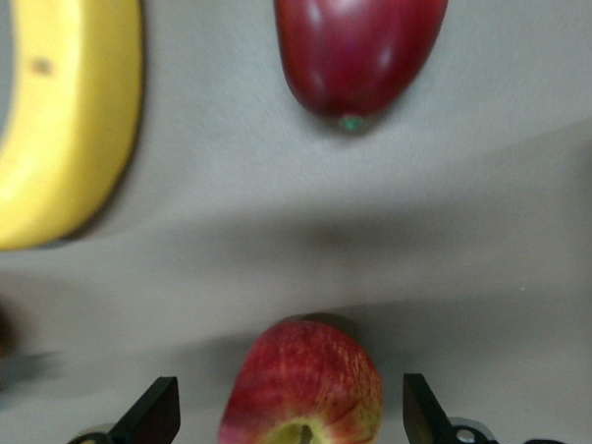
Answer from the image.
The straight-line distance between the gripper tips and the apple located at (x=299, y=403) is 1 inch.
